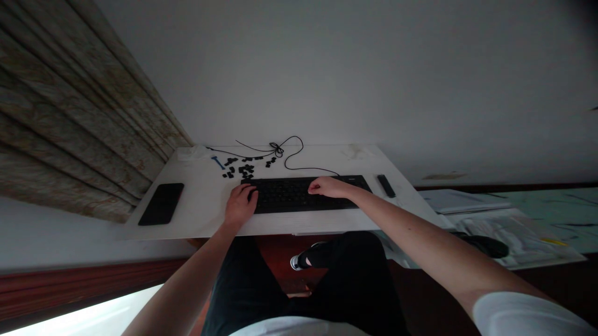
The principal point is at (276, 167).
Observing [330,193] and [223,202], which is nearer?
[330,193]

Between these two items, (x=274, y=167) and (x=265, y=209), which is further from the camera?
(x=274, y=167)

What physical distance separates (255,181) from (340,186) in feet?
0.85

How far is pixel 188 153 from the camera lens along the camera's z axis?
0.57 m

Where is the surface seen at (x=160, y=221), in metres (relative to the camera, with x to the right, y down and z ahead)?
(-0.318, 0.198, 0.399)

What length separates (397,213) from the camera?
0.889 ft

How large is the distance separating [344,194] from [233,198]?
28.1cm

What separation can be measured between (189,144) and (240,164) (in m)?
0.24

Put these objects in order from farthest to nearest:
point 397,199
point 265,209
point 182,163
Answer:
point 182,163 > point 397,199 > point 265,209

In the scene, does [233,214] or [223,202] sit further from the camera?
[223,202]

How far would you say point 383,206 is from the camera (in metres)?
0.29

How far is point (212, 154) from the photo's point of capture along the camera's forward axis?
58.2 cm

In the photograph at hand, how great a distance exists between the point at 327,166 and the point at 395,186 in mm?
236

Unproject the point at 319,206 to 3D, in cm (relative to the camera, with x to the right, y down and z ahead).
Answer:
(12.6, 15.3, 42.6)

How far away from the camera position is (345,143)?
638 millimetres

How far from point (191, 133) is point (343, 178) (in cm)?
62.5

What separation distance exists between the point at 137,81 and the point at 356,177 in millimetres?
709

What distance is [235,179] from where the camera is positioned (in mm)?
507

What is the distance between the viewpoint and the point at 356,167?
55.1 centimetres

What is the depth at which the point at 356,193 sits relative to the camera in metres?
0.33

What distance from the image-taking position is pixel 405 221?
0.26m

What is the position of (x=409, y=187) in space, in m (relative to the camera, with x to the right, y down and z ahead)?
(0.449, 0.089, 0.493)

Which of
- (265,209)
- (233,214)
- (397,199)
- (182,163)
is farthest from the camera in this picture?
(182,163)
